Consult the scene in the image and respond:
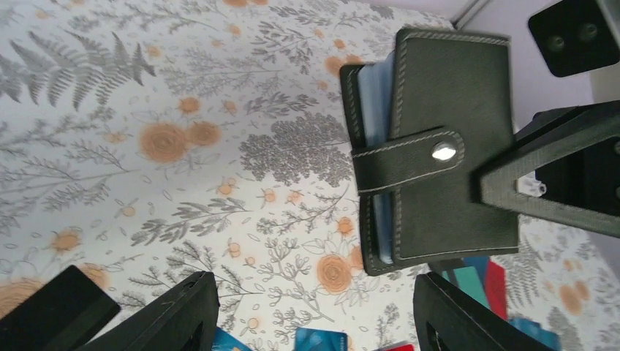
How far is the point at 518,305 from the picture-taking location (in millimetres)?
413

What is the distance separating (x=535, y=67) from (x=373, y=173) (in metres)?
0.694

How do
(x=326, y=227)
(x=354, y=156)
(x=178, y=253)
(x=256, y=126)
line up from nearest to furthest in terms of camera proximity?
(x=354, y=156), (x=178, y=253), (x=326, y=227), (x=256, y=126)

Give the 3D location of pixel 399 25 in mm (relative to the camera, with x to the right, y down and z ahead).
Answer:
(172, -291, 613)

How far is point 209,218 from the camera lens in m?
0.305

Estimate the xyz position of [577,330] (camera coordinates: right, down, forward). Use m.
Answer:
(0.370, 0.218, 0.437)

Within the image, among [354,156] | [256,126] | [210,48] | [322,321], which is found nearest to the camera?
[354,156]

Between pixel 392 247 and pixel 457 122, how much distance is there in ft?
0.213

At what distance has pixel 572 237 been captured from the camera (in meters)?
0.531

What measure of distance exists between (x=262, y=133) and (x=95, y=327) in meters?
0.237

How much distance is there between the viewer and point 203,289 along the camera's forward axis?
8.4 cm

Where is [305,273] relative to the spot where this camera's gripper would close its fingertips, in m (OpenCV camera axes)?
(-0.008, 0.065, 0.224)

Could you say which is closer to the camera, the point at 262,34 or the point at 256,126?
the point at 256,126

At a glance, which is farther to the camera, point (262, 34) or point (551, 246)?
point (551, 246)

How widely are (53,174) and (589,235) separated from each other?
777mm

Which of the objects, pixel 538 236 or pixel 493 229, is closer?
pixel 493 229

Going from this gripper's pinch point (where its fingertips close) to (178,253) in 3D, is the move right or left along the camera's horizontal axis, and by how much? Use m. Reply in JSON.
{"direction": "left", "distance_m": 0.120}

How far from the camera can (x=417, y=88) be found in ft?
0.450

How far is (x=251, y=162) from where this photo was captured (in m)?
0.350

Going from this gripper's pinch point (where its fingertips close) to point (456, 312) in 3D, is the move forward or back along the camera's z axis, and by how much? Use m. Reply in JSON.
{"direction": "back", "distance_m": 0.028}

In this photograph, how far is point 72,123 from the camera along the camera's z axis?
0.293 metres

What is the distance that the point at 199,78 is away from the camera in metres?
0.372

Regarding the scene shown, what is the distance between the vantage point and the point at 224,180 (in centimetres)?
32.8

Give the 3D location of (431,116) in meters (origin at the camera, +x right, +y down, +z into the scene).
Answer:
(0.054, -0.026, 0.141)

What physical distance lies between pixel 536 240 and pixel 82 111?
24.47 inches

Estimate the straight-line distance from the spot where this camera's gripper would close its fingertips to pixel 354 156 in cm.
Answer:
7.0

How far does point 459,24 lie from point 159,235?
796 millimetres
